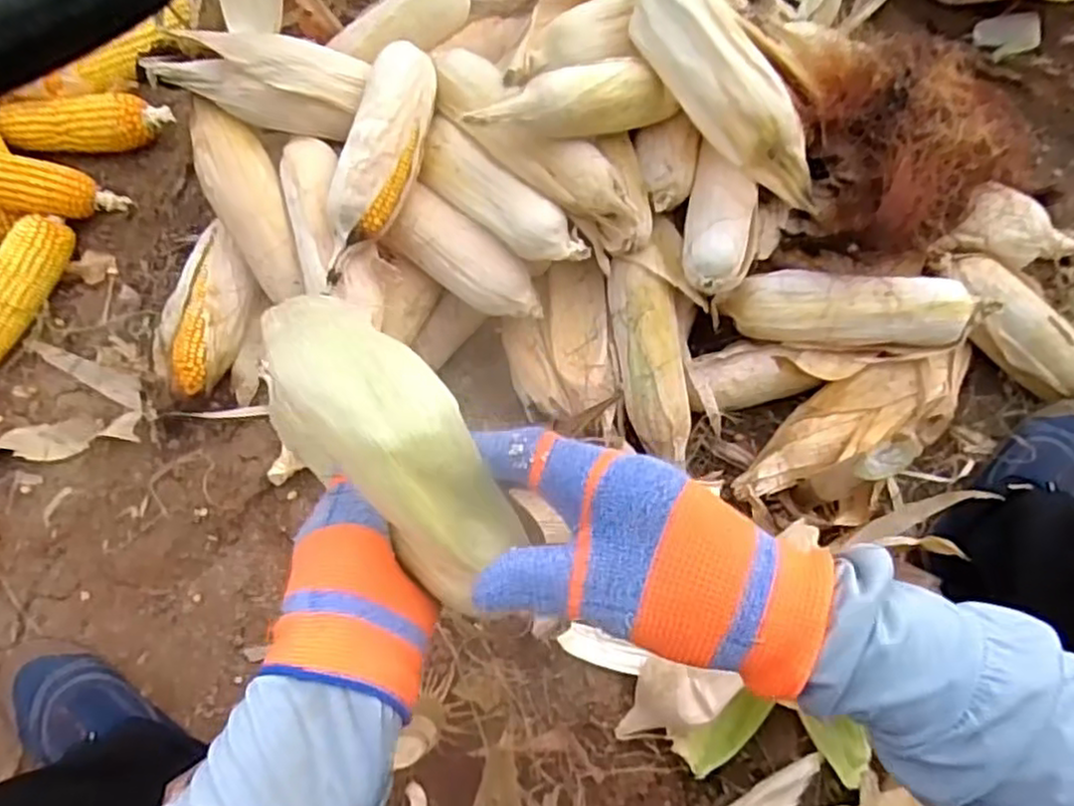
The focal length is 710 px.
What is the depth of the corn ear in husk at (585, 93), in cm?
60.3
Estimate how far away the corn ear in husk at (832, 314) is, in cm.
65.8
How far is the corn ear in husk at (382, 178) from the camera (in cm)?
63.5
